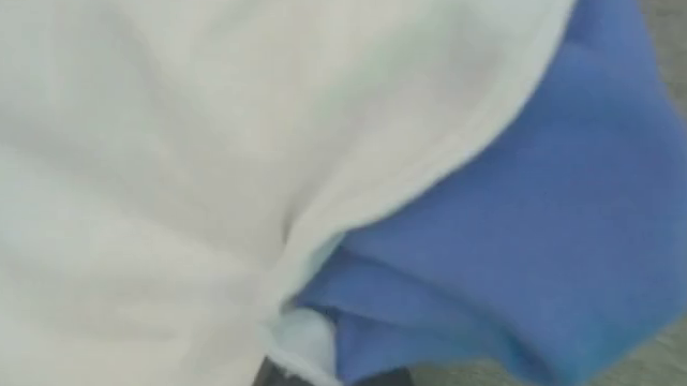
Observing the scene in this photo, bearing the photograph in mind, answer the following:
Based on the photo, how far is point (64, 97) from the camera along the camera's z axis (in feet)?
0.494

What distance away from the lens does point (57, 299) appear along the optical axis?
0.456 ft

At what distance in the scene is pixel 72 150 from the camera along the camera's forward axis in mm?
148

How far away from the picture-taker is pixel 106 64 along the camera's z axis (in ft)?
0.475

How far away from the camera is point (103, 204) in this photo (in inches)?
5.49

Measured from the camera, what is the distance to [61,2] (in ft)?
0.505

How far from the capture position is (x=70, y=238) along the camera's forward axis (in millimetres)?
141

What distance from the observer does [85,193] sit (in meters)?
0.144
